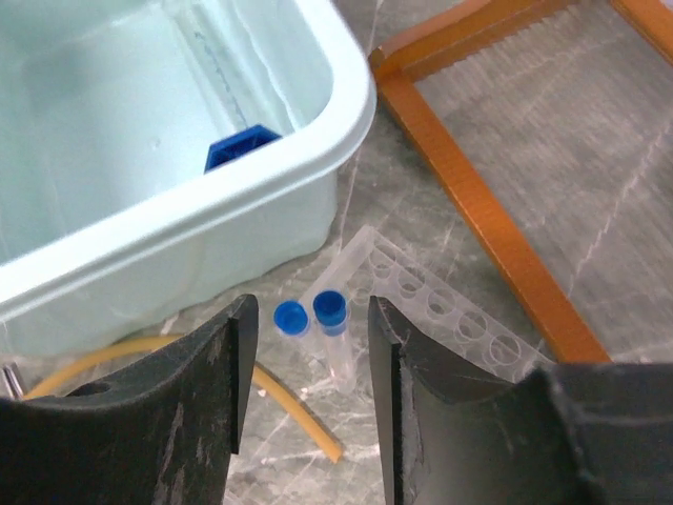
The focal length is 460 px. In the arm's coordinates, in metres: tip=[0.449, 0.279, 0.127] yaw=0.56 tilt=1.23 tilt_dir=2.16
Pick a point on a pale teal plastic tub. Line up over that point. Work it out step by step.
Pale teal plastic tub: pixel (32, 165)
Going straight down, the gripper lands at: (323, 328)
Offset right in the image ≈ -0.208 m
Offset up in the image ≈ 0.126 m
Image right, in the arm's axes = (cos(yaw), sin(yaw)) = (cos(0.56), sin(0.56)) = (0.847, 0.531)
Image up, in the arm's axes = (-sin(yaw), cos(yaw)) = (-0.531, 0.847)
Move = offset right × image right + offset up × image up = -0.208 × (0.847, 0.531) + 0.126 × (-0.531, 0.847) = (-0.243, -0.004) m
Target = tip + move = (0.449, 0.279) + (-0.243, -0.004) = (0.206, 0.275) m
Length of the move = √((-0.243)² + (-0.004)²) = 0.243 m
Lined up already (within 0.02 m)? 0.243 ≥ 0.02, so no
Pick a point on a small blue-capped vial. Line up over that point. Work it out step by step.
Small blue-capped vial: pixel (329, 304)
Going straight down, the gripper lands at: (323, 328)
Offset right in the image ≈ 0.003 m
Offset up in the image ≈ 0.009 m
Image right, in the arm's axes = (cos(yaw), sin(yaw)) = (cos(0.56), sin(0.56)) = (0.847, 0.531)
Image up, in the arm's axes = (-sin(yaw), cos(yaw)) = (-0.531, 0.847)
Move = offset right × image right + offset up × image up = 0.003 × (0.847, 0.531) + 0.009 × (-0.531, 0.847) = (-0.002, 0.009) m
Target = tip + move = (0.449, 0.279) + (-0.002, 0.009) = (0.447, 0.288) m
Length of the move = √((-0.002)² + 0.009²) = 0.009 m
Lined up already (within 0.02 m)? 0.009 < 0.02, so yes
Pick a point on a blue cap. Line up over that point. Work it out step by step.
Blue cap: pixel (289, 318)
Going straight down, the gripper lands at: (323, 328)
Offset right in the image ≈ -0.013 m
Offset up in the image ≈ 0.004 m
Image right, in the arm's axes = (cos(yaw), sin(yaw)) = (cos(0.56), sin(0.56)) = (0.847, 0.531)
Image up, in the arm's axes = (-sin(yaw), cos(yaw)) = (-0.531, 0.847)
Move = offset right × image right + offset up × image up = -0.013 × (0.847, 0.531) + 0.004 × (-0.531, 0.847) = (-0.013, -0.004) m
Target = tip + move = (0.449, 0.279) + (-0.013, -0.004) = (0.436, 0.275) m
Length of the move = √((-0.013)² + (-0.004)²) = 0.014 m
Lined up already (within 0.02 m)? 0.014 < 0.02, so yes
